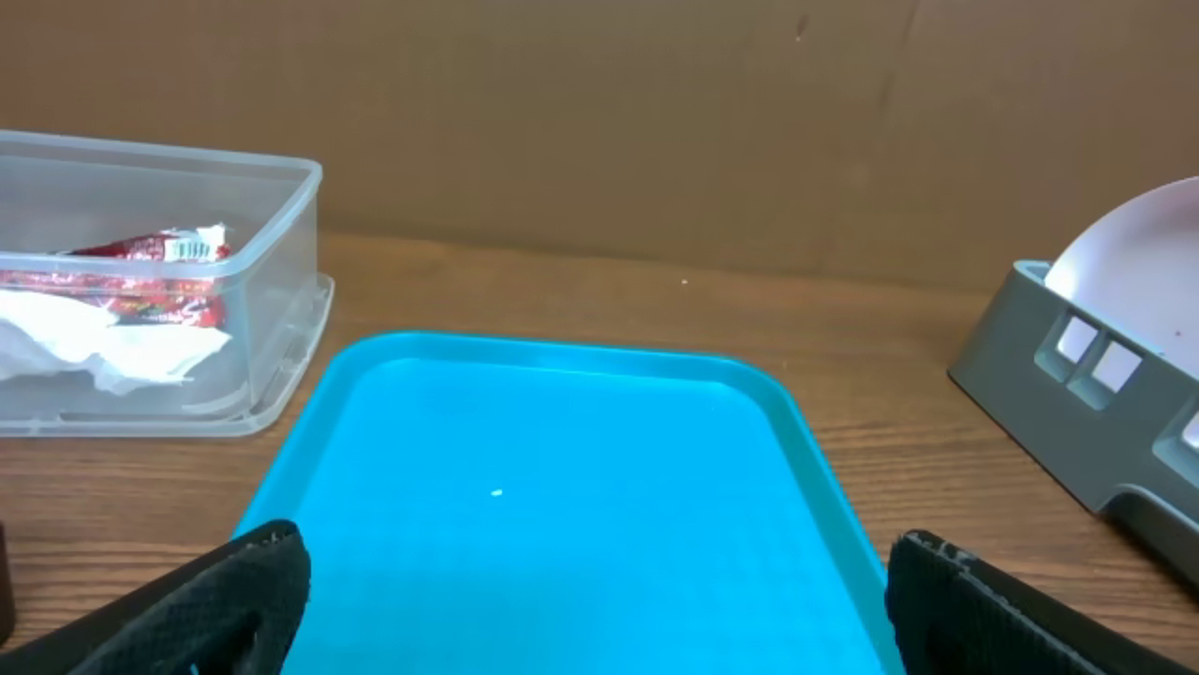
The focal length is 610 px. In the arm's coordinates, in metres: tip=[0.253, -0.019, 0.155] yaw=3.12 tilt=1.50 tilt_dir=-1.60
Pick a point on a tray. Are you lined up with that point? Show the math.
Tray: at (568, 507)
Spot straight below the gripper: below the picture
Error right in the picture ~ 0.006 m
Error up in the picture ~ 0.168 m
Picture right, in the arm's axes = (cos(yaw), sin(yaw)) = (cos(3.12), sin(3.12)) = (-1.000, 0.022)
Picture up, in the arm's axes = (-sin(yaw), cos(yaw)) = (-0.022, -1.000)
Move = error right * picture right + error up * picture up = 0.006 * (-1.000, 0.022) + 0.168 * (-0.022, -1.000) = (-0.010, -0.168) m
New position = tip + move = (0.253, -0.019) + (-0.010, -0.168) = (0.243, -0.187) m
Length of the move = sqrt((-0.010)**2 + (-0.168)**2) = 0.168 m
Lined up (within 0.02 m)? 0.168 >= 0.02, so no
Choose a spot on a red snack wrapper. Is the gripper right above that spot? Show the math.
Red snack wrapper: at (147, 300)
Spot straight below the gripper: below the picture
Error right in the picture ~ -0.212 m
Error up in the picture ~ 0.196 m
Picture right, in the arm's axes = (cos(yaw), sin(yaw)) = (cos(3.12), sin(3.12)) = (-1.000, 0.022)
Picture up, in the arm's axes = (-sin(yaw), cos(yaw)) = (-0.022, -1.000)
Move = error right * picture right + error up * picture up = -0.212 * (-1.000, 0.022) + 0.196 * (-0.022, -1.000) = (0.208, -0.201) m
New position = tip + move = (0.253, -0.019) + (0.208, -0.201) = (0.461, -0.220) m
Length of the move = sqrt(0.208**2 + (-0.201)**2) = 0.289 m
Lined up (within 0.02 m)? 0.289 >= 0.02, so no
